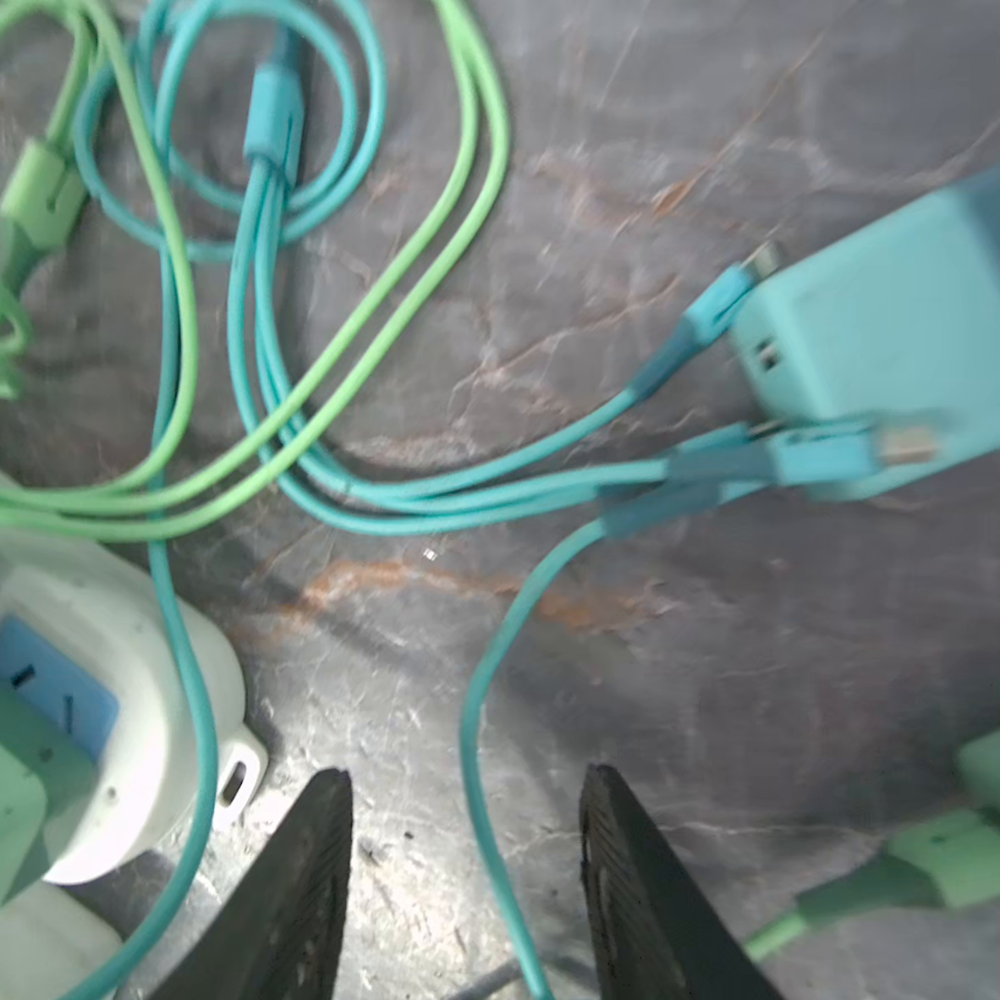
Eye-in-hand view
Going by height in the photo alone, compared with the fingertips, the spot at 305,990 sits lower.
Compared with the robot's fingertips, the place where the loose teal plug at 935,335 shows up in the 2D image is higher.
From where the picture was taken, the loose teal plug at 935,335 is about 3.8 inches away.
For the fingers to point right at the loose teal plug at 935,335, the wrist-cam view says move up.
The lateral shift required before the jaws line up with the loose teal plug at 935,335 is 3.1 inches right.
